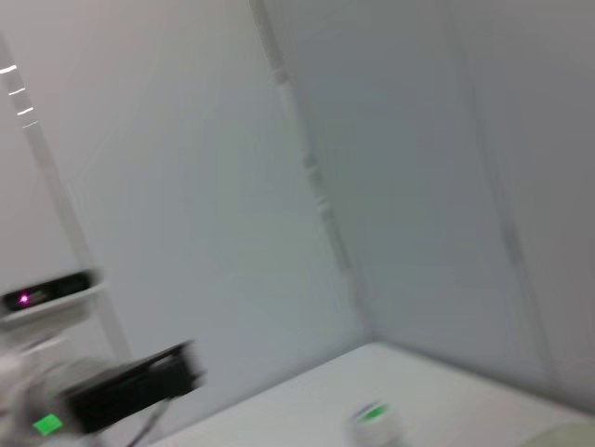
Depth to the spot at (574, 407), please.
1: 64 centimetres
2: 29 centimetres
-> 1
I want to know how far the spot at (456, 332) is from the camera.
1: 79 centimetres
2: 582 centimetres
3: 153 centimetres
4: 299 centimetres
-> 1
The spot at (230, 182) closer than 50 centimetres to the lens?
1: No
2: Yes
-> 1
